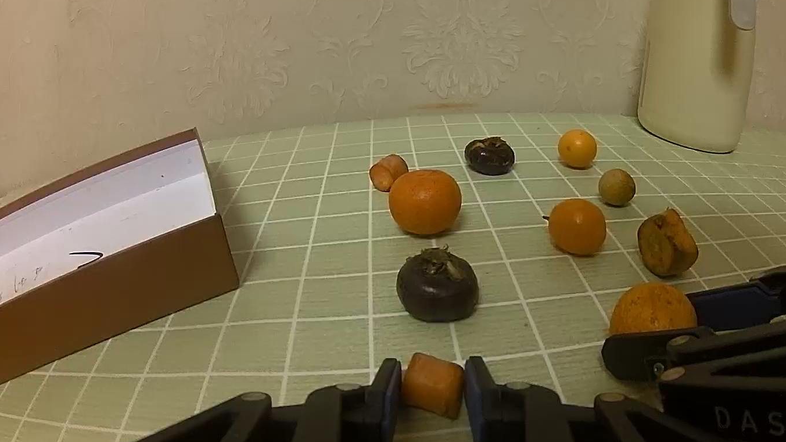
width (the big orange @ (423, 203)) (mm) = 42
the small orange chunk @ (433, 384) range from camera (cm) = 15
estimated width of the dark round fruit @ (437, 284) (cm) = 4
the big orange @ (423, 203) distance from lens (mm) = 246
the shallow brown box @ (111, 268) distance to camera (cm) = 17
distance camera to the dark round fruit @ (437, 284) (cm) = 20
